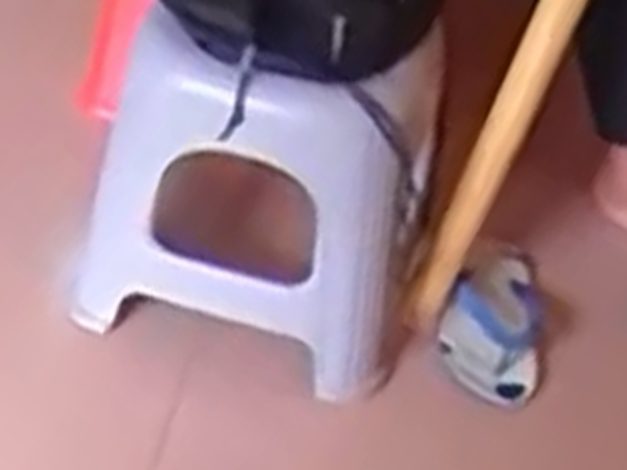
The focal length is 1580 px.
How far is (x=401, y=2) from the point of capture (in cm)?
136.6

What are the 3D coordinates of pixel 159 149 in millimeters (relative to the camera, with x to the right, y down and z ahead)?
(-137, -76, 1399)

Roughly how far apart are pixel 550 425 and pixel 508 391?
144 millimetres

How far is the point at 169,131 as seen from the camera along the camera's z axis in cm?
139.7

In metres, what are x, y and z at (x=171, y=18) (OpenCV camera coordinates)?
(-0.122, -0.186, 1.353)

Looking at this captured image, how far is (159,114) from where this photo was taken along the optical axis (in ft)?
4.580

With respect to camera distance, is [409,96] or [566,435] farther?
[566,435]

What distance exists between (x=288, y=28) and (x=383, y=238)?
224mm

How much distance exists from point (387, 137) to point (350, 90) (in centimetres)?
6.5

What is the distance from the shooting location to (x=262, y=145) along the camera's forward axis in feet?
4.516

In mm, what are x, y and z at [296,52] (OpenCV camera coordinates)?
(-14, -155, 1336)

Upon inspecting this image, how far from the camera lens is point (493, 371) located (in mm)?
1539

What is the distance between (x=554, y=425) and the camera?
164.3 cm

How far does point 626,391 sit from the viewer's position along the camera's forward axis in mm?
1622

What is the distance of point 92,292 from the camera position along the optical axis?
4.989ft

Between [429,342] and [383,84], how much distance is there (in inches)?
13.48

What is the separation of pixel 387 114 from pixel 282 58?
0.103 m

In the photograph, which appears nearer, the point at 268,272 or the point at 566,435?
the point at 268,272

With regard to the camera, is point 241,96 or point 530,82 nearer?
point 241,96

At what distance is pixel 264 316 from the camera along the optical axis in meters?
1.473

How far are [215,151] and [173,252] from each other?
0.422ft
